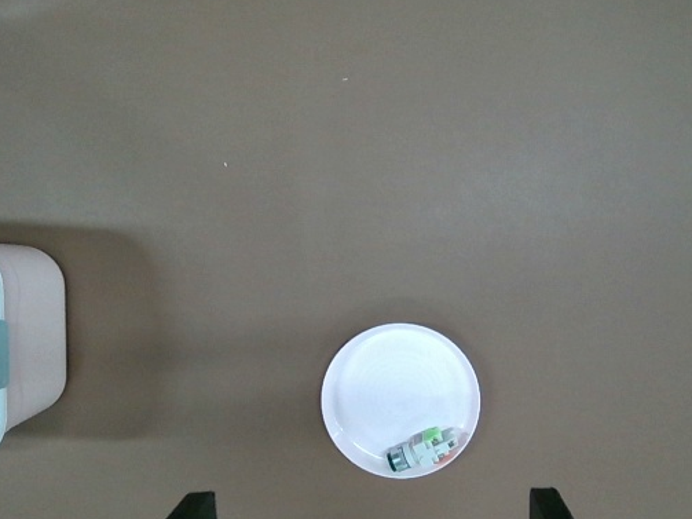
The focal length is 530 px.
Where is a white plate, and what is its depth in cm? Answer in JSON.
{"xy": [398, 380], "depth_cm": 63.0}
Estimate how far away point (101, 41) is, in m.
0.596
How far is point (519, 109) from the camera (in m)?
0.596
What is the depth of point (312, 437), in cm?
63.9
